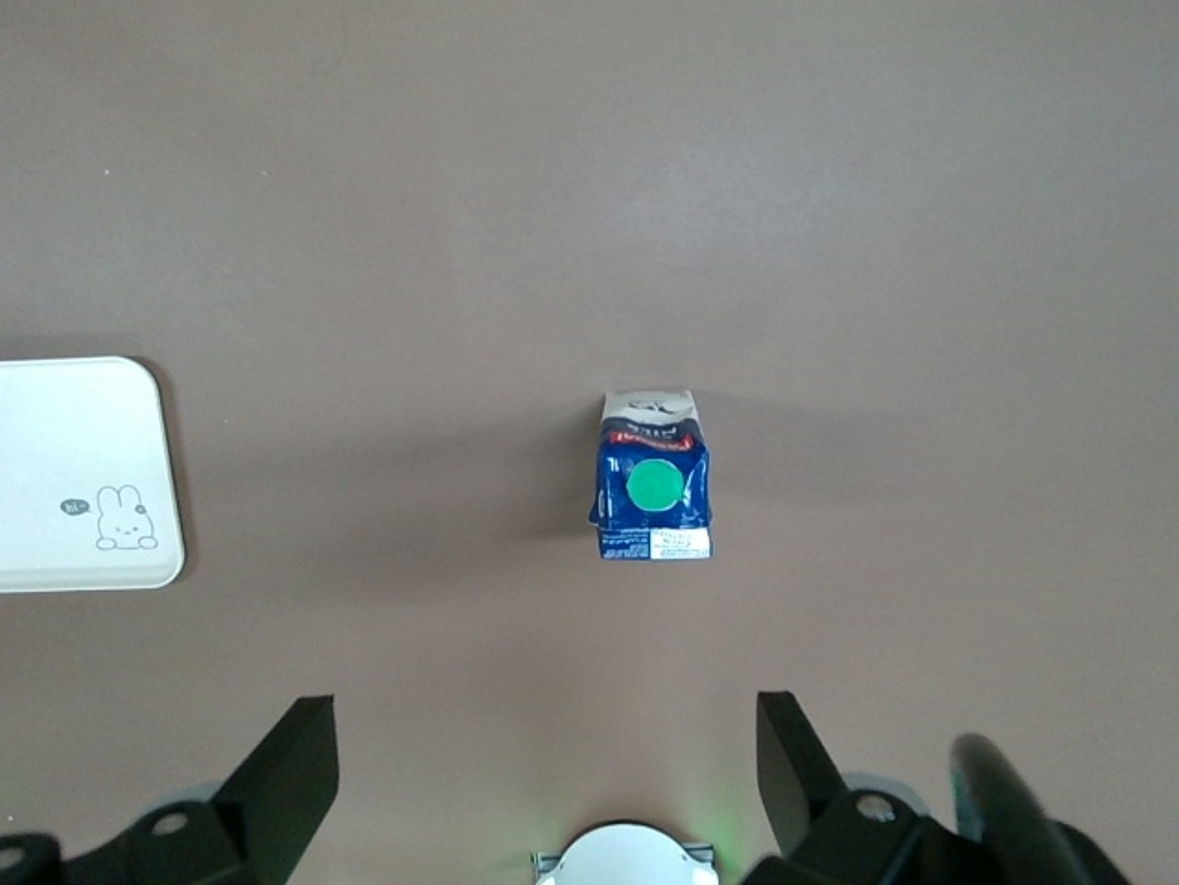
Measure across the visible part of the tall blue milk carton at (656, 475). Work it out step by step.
Real size ≈ 7.0 cm
Edges: (597, 475), (708, 475)
Apparent size = 708 - 597 = 111 px
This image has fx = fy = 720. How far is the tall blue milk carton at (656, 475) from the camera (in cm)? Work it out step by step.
Depth = focal length × real size / apparent size = 720 × 7.0 / 111 = 45.4 cm
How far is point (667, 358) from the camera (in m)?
0.628
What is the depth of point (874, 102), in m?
0.578
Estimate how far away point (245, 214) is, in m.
0.614
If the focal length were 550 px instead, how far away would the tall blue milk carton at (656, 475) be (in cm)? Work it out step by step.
Depth = focal length × real size / apparent size = 550 × 7.0 / 111 = 34.7 cm
